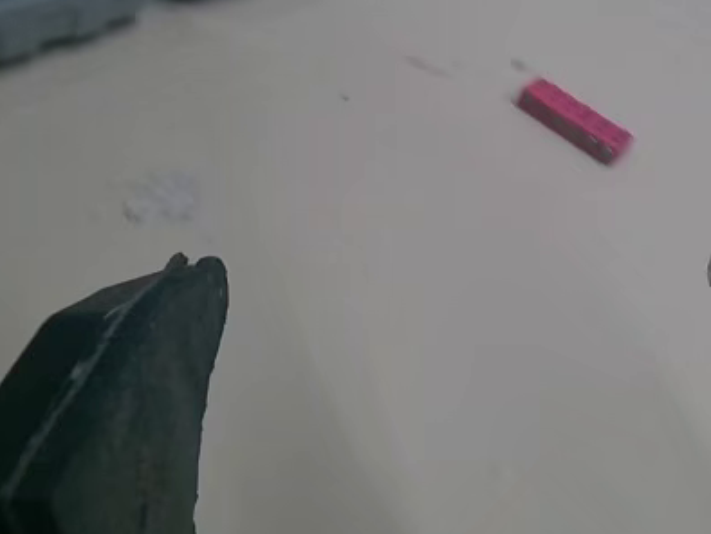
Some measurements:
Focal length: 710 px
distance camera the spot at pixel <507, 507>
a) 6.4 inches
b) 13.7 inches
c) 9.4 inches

a

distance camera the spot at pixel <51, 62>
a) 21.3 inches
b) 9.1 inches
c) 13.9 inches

b

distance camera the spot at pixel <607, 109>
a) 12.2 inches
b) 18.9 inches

a

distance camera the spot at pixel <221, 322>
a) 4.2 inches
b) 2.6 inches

a

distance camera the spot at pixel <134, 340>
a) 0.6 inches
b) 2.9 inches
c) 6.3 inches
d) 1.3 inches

b

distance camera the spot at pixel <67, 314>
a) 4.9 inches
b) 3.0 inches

b

